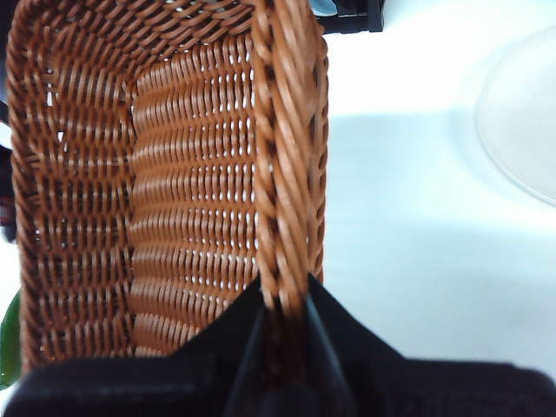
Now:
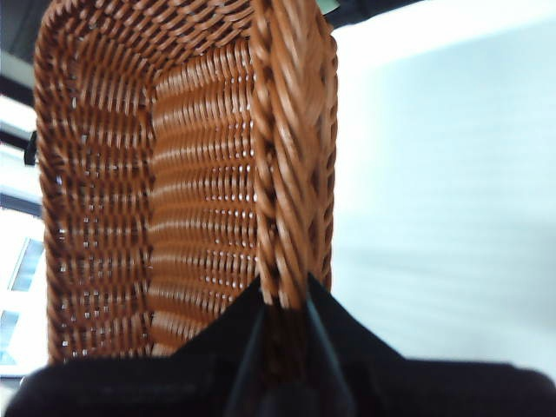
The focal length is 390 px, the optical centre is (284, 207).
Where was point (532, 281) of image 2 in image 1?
[365, 235]
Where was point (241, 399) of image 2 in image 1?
on the gripper
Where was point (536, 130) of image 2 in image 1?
[374, 138]
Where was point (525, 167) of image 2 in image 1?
[365, 161]
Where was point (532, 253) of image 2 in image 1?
[367, 217]
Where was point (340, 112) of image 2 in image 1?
hidden
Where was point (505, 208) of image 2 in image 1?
[351, 187]
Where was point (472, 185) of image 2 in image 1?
[331, 171]
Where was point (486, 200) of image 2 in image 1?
[339, 182]
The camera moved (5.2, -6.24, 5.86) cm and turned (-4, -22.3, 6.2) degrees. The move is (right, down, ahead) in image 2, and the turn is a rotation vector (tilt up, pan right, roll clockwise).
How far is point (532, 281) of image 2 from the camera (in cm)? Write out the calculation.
In image 1: (365, 235)
Lens distortion: small
Without the rotation = (365, 235) rotated by (4, 22.3, -6.2) degrees = (548, 190)
Shift in y = 190 - 281 = -91 px
Pixels from centre = 190 - 207 = -17 px
Depth = (focal length · move down - pixels from centre · move ahead) / shift = (390 · (-6.24) - (-17) · 5.86) / (-91) = (-2433.6 - (-99.62)) / (-91) = -2333.98 / (-91) = 25.6 cm
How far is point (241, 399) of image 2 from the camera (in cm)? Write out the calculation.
In image 1: it moves with the camera, so can't triangulate
Estimated depth ≈ 8.3 cm
